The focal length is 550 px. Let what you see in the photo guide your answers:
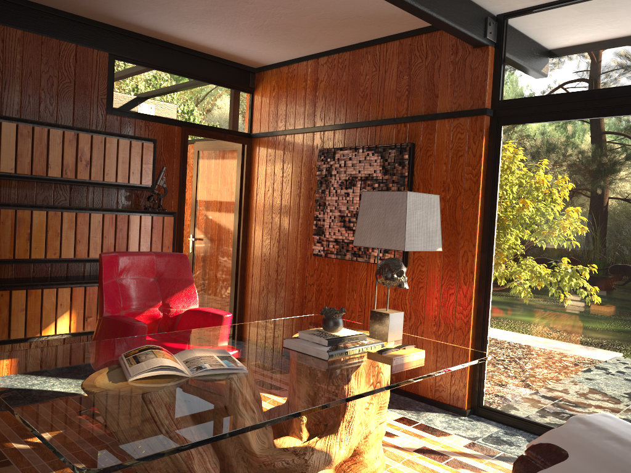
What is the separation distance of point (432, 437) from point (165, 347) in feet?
5.51

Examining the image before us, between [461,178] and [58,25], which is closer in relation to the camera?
[461,178]

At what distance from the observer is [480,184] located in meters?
3.48

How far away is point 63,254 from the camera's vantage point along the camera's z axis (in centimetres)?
368

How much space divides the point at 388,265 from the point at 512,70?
5.41ft

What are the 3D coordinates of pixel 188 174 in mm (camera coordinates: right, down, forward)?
(-1375, -669, 5903)

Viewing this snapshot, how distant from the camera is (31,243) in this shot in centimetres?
354

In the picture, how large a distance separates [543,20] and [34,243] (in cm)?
348

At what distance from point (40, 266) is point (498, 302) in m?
3.15

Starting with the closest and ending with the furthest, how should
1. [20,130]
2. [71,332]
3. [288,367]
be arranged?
[288,367] → [20,130] → [71,332]

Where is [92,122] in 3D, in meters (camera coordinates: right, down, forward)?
(-1.66, -0.85, 4.07)

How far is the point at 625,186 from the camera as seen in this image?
2.96 meters

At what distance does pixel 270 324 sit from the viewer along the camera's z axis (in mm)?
2938

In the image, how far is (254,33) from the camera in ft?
13.5

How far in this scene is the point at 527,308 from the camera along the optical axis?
333cm

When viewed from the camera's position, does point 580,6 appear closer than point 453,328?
Yes

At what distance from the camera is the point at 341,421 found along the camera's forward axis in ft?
8.04

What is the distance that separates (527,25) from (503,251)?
1400 millimetres

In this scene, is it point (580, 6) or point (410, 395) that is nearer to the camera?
point (580, 6)

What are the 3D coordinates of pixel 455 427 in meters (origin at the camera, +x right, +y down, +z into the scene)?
(0.84, 1.16, 3.31)

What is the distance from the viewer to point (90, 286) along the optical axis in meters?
3.85

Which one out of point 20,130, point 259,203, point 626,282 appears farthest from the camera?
point 259,203

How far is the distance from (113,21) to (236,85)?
1.23 metres
